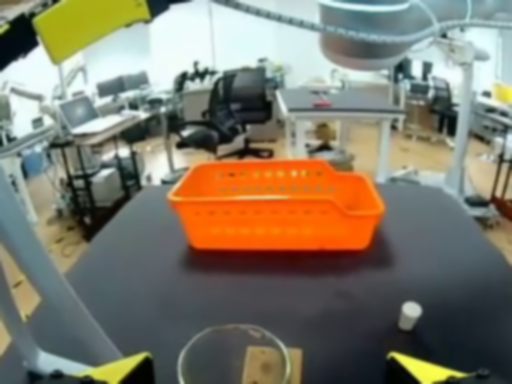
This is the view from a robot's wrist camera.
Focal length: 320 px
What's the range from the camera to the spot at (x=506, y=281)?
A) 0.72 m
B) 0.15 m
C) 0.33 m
C)
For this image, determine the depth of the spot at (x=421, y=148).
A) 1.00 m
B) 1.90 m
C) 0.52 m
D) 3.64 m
D)
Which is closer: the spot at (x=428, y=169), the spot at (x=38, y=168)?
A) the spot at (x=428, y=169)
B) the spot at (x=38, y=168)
A)
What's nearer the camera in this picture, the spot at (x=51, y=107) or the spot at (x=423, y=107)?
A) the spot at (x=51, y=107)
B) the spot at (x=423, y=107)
A)
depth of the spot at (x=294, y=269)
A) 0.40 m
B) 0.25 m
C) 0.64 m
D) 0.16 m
A)
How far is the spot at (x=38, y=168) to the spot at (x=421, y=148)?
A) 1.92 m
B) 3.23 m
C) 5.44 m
C)
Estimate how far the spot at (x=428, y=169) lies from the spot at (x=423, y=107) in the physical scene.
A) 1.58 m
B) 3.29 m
A)
